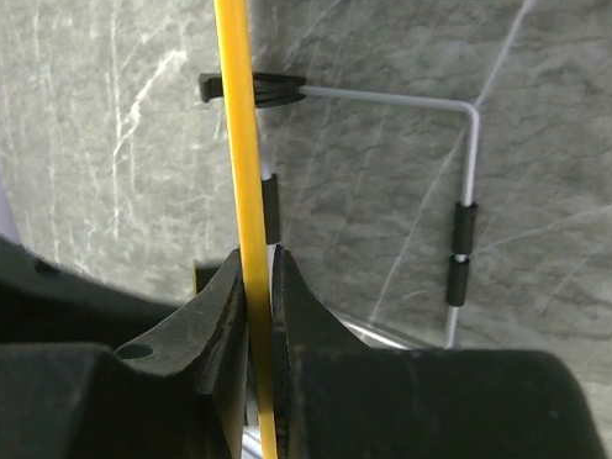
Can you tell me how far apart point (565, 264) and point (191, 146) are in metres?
0.263

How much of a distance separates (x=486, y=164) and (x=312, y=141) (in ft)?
0.341

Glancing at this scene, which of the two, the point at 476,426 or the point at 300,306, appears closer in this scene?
the point at 476,426

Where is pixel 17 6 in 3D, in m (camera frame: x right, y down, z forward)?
(-0.293, -0.227, 0.462)

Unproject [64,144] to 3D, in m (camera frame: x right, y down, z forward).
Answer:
(-0.262, -0.091, 0.506)

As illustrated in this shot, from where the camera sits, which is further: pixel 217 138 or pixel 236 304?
pixel 217 138

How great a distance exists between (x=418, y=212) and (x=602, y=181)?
88mm

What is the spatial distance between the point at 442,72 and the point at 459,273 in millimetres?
105

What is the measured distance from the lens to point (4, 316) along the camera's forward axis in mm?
144

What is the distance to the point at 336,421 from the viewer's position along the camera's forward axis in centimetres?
3.2

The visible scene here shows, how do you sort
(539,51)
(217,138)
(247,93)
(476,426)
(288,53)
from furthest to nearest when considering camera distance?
(217,138)
(288,53)
(539,51)
(247,93)
(476,426)

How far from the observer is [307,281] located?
344 mm

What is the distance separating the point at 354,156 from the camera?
278 millimetres

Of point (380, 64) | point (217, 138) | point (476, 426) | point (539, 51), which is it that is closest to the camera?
point (476, 426)

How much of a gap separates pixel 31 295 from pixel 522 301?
220 mm

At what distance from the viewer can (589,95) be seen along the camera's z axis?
19.6 cm

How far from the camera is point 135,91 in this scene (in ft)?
1.277

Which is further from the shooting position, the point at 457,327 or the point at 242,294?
the point at 457,327

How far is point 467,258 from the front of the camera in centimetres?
26.0

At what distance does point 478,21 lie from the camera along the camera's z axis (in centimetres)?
21.0

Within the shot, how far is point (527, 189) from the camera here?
22.6cm

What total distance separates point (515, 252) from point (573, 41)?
0.325ft

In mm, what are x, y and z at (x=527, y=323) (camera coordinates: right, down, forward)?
(112, 47, 253)
